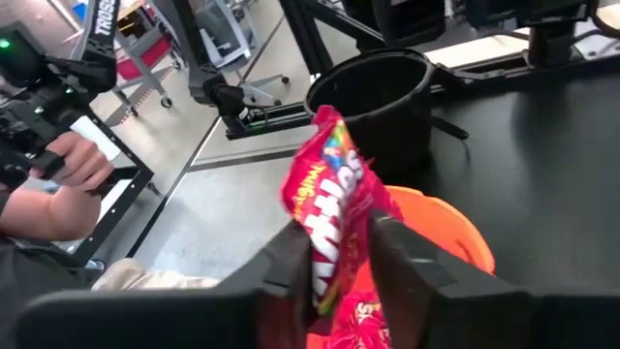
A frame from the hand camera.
Point <170, 186> lies at roughly 89.8 in from the camera.
Between the red candy at pixel <329, 261> and point <259, 63>, the one closer to the camera is the red candy at pixel <329, 261>.
Point <132, 99> appears at a camera distance of 138.3 in.
From point <313, 288> to the red candy at pixel <329, 261> it is 0.3 in.
The scene depth at point <540, 149> is 16.0 in.
The straight-line distance between point <521, 52> and point <132, 99> is 151.3 in.
The distance from the camera to point <34, 272> is 21.4 in.
